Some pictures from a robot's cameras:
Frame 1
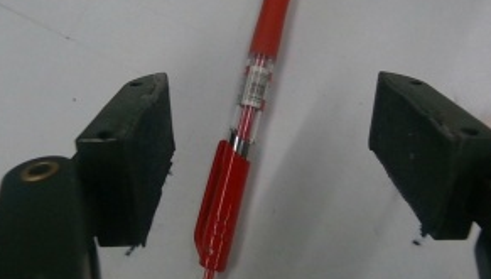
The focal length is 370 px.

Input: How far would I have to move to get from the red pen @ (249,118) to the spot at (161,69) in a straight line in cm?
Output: Approx. 5.1 cm
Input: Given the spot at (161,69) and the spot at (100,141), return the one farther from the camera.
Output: The spot at (161,69)
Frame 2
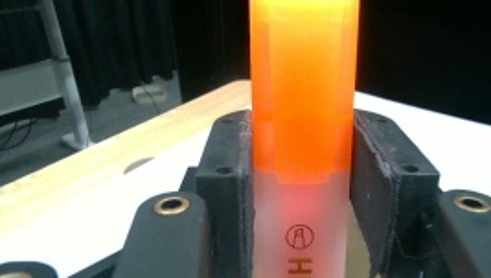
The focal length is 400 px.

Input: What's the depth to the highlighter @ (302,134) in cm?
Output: Approx. 9.6 cm
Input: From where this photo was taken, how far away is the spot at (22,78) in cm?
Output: Approx. 154.5 cm
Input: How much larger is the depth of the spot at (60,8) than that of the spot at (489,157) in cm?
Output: Approx. 150.2 cm
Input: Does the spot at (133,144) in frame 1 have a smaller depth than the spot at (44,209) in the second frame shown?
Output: Yes
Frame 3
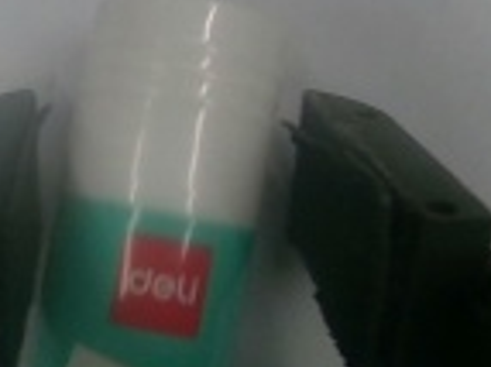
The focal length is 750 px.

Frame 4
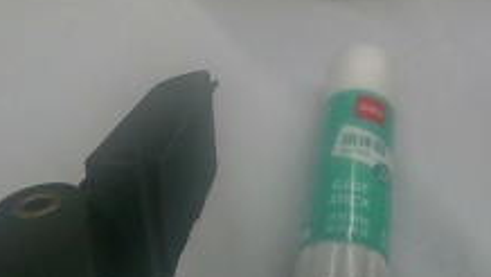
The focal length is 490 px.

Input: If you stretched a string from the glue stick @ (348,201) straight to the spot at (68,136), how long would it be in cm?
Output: Approx. 9.2 cm
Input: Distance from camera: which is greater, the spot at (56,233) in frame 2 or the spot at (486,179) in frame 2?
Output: The spot at (486,179) in frame 2
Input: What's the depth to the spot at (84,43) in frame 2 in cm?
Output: Approx. 199.3 cm
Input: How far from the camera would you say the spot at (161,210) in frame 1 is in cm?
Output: Approx. 15.8 cm
